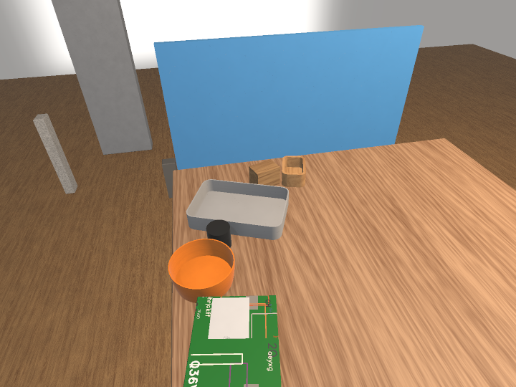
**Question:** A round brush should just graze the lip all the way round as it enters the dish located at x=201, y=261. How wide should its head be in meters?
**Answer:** 0.122 m.

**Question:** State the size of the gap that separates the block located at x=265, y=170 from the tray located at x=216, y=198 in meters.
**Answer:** 0.020 m.

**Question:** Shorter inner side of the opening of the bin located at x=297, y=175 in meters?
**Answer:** 0.049 m.

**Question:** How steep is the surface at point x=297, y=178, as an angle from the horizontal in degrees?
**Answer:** 89 degrees.

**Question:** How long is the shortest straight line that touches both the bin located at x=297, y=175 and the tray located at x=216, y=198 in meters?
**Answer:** 0.056 m.

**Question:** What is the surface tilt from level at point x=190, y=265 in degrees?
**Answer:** 1 degree.

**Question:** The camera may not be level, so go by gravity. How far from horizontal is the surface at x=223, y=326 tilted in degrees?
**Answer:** 0 degrees.

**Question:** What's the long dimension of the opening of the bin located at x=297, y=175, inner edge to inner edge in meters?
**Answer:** 0.082 m.

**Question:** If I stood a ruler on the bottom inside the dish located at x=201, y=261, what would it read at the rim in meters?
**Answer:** 0.044 m.

